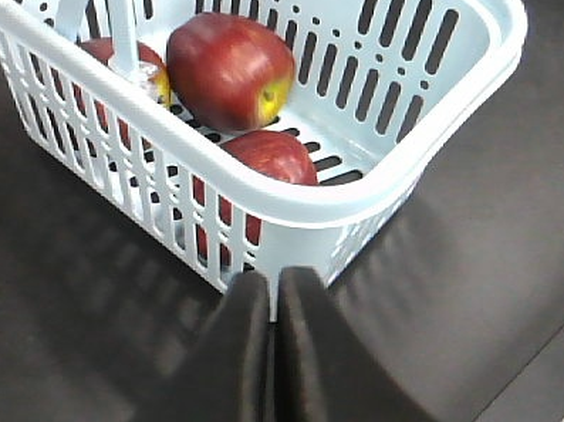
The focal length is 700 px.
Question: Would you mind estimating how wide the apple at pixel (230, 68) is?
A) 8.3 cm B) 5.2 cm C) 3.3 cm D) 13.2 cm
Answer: A) 8.3 cm

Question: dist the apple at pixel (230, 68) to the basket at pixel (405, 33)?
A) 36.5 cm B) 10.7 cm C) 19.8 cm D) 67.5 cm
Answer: B) 10.7 cm

